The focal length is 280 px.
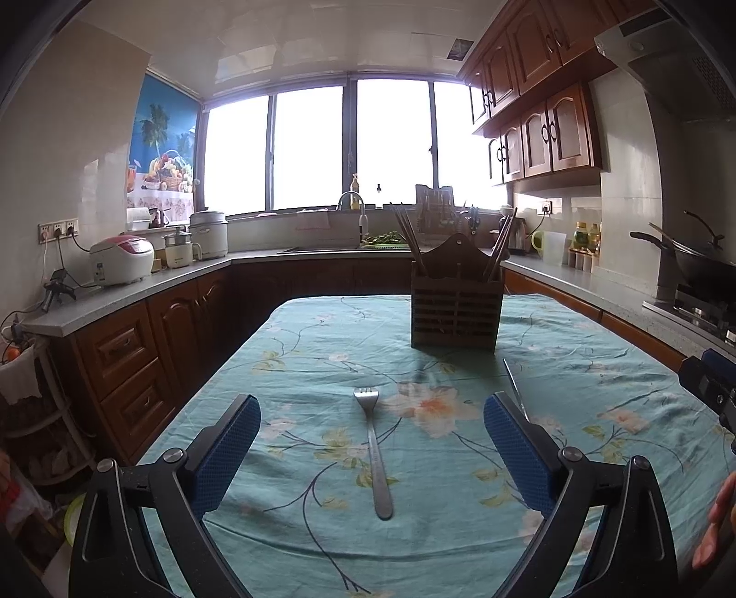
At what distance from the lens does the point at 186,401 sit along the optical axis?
3.410ft

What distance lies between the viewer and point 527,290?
39.59 inches

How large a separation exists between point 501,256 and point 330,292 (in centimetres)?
118.0

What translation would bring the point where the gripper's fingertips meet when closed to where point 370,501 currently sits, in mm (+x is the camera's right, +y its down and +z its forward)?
(1, 109, 59)

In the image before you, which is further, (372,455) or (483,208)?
(483,208)

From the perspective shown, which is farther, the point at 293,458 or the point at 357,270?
the point at 357,270

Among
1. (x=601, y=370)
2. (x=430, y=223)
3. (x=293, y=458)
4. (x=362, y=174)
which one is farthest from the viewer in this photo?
(x=362, y=174)

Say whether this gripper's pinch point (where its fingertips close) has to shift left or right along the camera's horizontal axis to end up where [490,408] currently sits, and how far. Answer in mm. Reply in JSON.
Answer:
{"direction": "right", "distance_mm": 49}

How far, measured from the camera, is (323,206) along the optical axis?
6.903 feet

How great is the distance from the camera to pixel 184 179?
1762mm

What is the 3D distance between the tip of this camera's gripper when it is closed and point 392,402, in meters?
0.20

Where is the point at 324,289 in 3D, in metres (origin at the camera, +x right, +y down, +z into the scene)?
(-0.237, -0.144, 1.525)

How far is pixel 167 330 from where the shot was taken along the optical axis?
94.3 cm

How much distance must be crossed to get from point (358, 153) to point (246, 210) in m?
1.03

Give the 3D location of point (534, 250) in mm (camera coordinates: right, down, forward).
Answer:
(1108, -440, 1663)

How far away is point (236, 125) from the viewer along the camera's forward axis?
73.81 inches

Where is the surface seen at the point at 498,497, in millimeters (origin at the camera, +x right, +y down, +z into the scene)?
(104, 146, 180)

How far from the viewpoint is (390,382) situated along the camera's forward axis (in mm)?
362

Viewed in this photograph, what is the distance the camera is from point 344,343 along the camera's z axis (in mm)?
486

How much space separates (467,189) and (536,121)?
1.04 meters

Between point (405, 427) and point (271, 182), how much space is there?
230.9 centimetres

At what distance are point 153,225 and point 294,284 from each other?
1.05 metres

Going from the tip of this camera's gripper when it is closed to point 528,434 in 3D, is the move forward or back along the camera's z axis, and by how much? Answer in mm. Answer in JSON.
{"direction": "back", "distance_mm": 56}

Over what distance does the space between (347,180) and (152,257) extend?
1.56 meters

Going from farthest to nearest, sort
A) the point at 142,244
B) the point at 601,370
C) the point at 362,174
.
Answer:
the point at 362,174
the point at 142,244
the point at 601,370

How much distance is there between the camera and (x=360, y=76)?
1768mm
